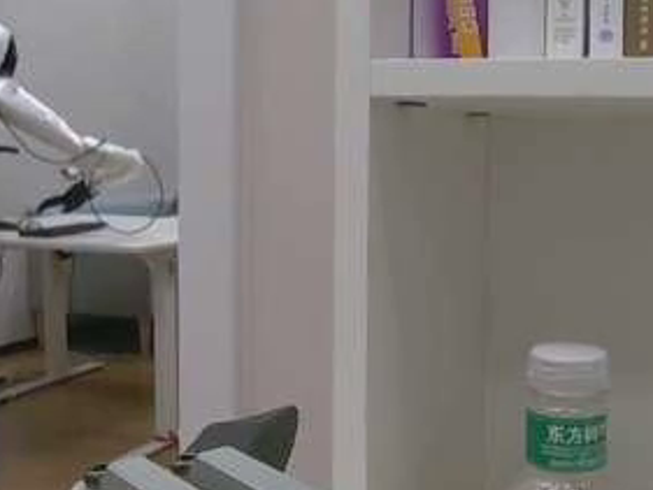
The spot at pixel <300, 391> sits 29.1 inches from the camera.
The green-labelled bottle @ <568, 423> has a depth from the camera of 16.9 inches.
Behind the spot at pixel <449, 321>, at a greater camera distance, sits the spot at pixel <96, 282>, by 157.5 inches.
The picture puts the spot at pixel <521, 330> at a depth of 25.7 inches.
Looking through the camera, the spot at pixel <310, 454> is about 28.9 inches away.
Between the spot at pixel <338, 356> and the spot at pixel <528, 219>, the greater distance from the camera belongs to the spot at pixel <528, 219>.
